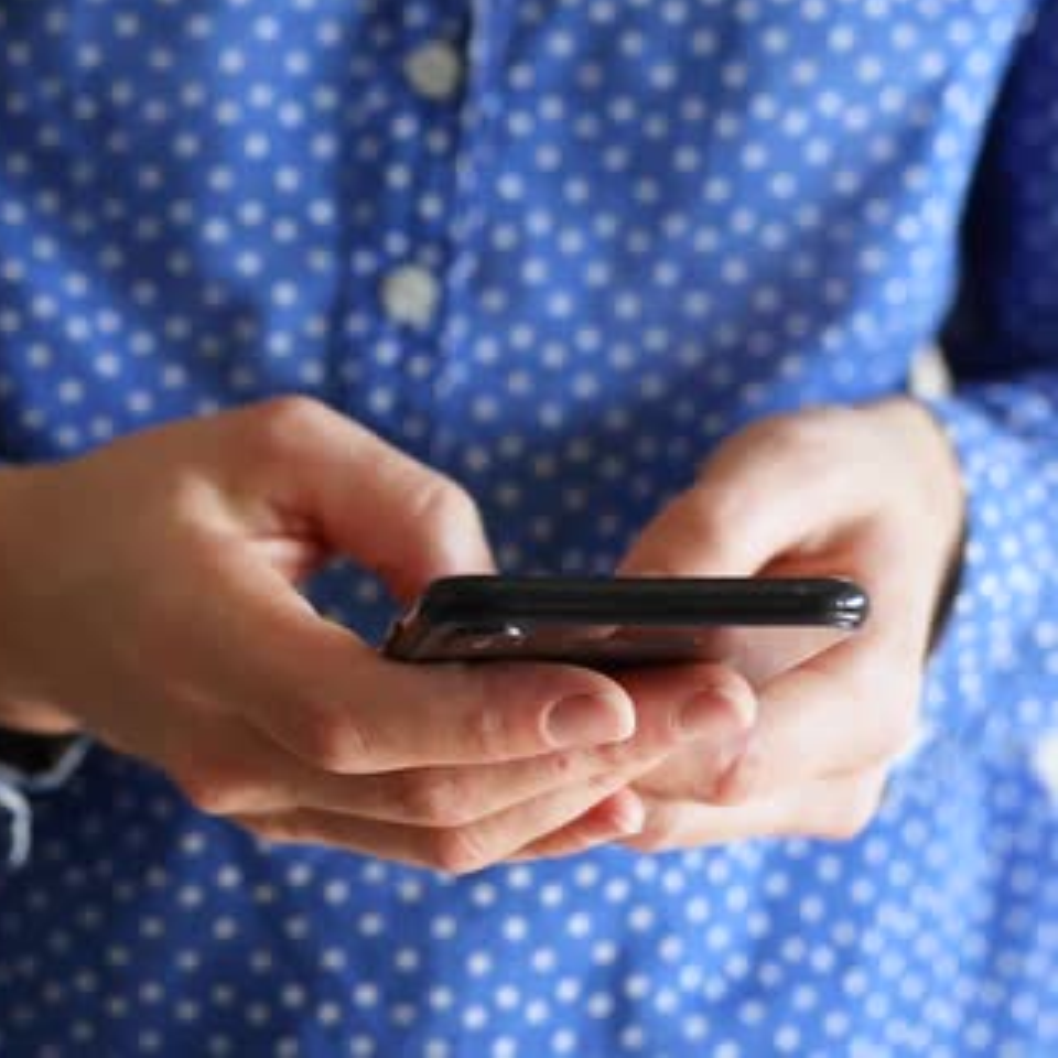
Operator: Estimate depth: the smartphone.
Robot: 64.9 centimeters
